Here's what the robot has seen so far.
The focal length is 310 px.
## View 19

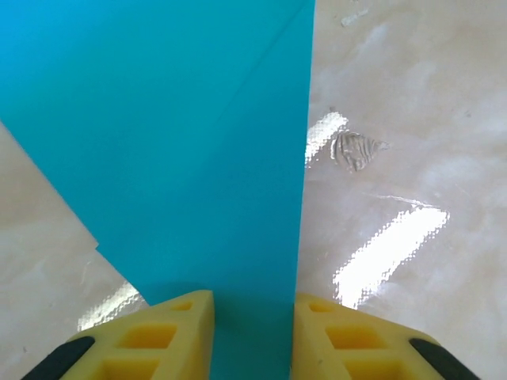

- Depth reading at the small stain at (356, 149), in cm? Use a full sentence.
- The z-distance from the camera to the small stain at (356, 149) is 10.6 centimeters.
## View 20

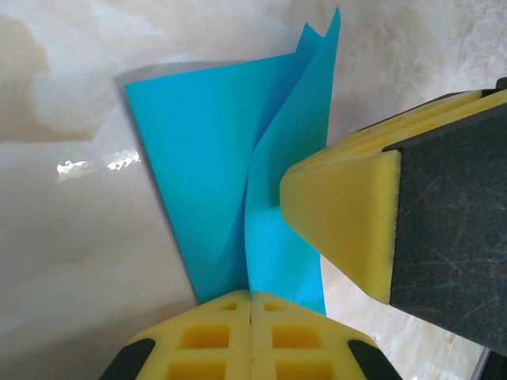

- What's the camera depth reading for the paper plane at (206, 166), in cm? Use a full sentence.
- The paper plane at (206, 166) appears at a camera distance of 8.1 centimeters.
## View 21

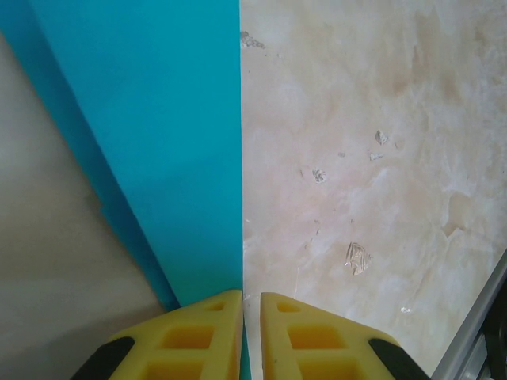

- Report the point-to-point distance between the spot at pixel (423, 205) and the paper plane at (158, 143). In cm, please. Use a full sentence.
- As the crow flies, the spot at pixel (423, 205) to the paper plane at (158, 143) is 15.2 centimeters.
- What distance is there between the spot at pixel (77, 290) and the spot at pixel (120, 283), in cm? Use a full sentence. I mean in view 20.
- Measured point to point, the spot at pixel (77, 290) and the spot at pixel (120, 283) are 0.9 centimeters apart.
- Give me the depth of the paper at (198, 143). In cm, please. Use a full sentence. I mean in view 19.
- Along the camera's viewing axis, the paper at (198, 143) is 10.6 centimeters out.
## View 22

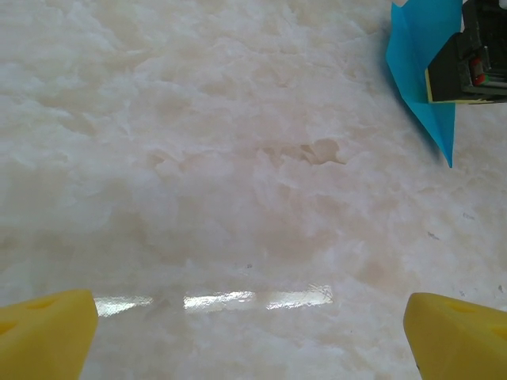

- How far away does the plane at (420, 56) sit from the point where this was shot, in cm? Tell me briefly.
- The depth of the plane at (420, 56) is 31.7 centimeters.
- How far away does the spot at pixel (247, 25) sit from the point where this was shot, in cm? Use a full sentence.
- The z-distance from the camera to the spot at pixel (247, 25) is 31.7 centimeters.
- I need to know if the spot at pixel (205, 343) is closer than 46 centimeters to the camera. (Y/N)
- Y
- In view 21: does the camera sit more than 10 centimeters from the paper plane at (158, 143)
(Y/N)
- N
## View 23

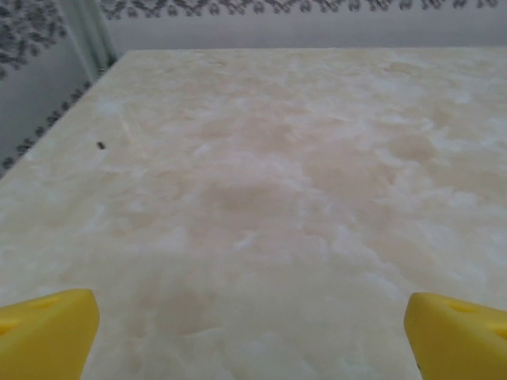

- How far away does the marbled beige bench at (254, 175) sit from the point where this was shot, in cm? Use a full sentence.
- The range from the camera to the marbled beige bench at (254, 175) is 24.6 centimeters.
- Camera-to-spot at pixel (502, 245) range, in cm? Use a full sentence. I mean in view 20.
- Relative to the camera, the spot at pixel (502, 245) sits at a depth of 5.1 centimeters.
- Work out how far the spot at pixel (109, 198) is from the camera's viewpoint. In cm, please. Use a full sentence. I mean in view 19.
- The estimated depth of the spot at pixel (109, 198) from the camera is 10.4 centimeters.
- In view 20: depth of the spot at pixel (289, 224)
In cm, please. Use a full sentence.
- The spot at pixel (289, 224) has a depth from the camera of 9.2 centimeters.
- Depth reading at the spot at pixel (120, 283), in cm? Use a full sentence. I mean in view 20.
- The spot at pixel (120, 283) lies at roughly 7.1 centimeters from the camera.
